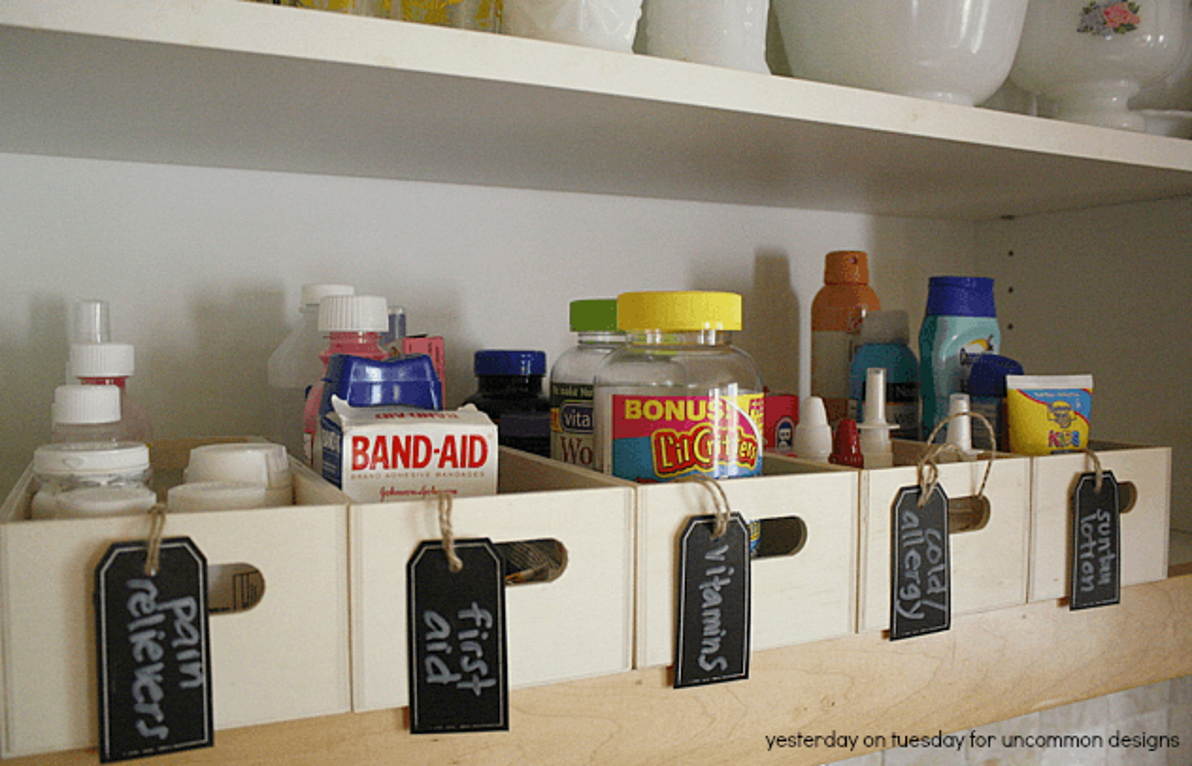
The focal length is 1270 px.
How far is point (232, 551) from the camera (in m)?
0.638
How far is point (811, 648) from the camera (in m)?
0.790
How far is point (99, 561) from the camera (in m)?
0.622
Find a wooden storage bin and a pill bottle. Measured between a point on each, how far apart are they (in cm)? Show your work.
Wooden storage bin: pixel (532, 610), depth ≈ 69.5 cm
Pill bottle: pixel (679, 391), depth ≈ 79.4 cm
Gap across the image ≈ 14.7 cm
Depth gap = 79.4 − 69.5 = 9.9 cm
Distance = √(gap across the image² + depth gap²) = √(14.7² + 9.9²) = 17.7 cm
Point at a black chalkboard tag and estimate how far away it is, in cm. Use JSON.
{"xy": [457, 640], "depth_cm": 67.4}
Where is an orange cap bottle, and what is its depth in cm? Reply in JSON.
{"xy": [838, 327], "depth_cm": 107.6}
